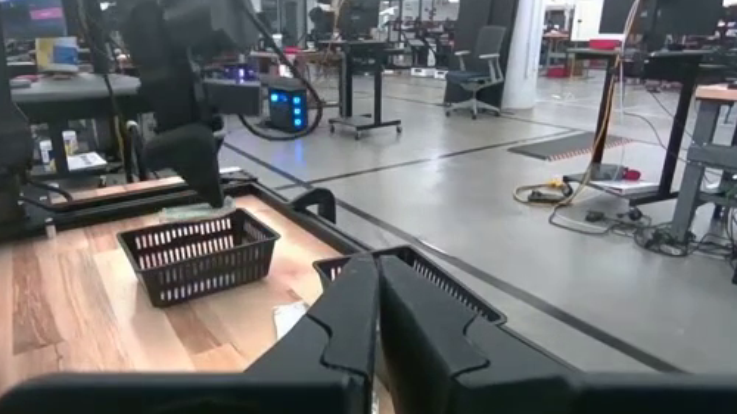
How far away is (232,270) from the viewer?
0.509 m

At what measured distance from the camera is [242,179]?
2.733ft

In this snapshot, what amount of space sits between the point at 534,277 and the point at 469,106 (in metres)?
3.489

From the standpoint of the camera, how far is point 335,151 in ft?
13.278

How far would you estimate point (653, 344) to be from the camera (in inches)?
66.33

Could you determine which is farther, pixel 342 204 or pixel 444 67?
pixel 444 67

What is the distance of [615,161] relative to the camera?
3.615 metres

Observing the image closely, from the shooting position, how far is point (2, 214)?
0.608 meters

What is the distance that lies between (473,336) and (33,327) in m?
0.520

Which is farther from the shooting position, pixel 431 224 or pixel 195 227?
pixel 431 224

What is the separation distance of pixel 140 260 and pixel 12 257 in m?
0.194

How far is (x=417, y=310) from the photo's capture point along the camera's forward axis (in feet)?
0.253

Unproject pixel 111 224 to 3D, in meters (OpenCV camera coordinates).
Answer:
(-0.387, 0.027, 0.683)

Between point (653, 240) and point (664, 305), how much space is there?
2.082ft

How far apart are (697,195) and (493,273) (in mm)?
1074

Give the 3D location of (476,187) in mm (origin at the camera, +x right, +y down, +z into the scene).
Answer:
(711, -130, 3184)

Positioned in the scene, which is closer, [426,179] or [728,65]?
[728,65]

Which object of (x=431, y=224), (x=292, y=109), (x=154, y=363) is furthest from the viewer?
(x=292, y=109)

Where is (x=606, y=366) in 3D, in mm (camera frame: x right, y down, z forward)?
(756, 507, 1568)

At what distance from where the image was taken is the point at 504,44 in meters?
4.673

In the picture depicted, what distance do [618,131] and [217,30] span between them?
463.5 centimetres

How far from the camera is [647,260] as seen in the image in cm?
227.1

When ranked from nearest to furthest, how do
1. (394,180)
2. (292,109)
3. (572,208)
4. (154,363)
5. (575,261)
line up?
(154,363), (575,261), (572,208), (394,180), (292,109)
